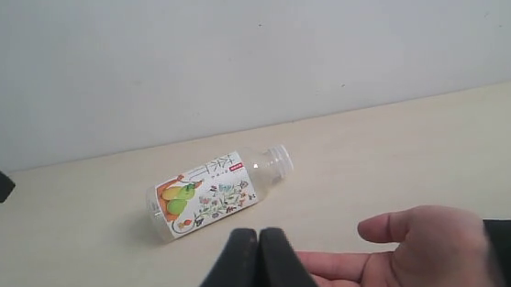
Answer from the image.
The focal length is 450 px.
width of the whole bottle at column 210, row 193?
=> Approximately 6.3cm
Depth of the whole bottle at column 210, row 193 from the viewer?
=> Approximately 47.8cm
what length is the whole bottle at column 210, row 193
=> Approximately 16.7cm
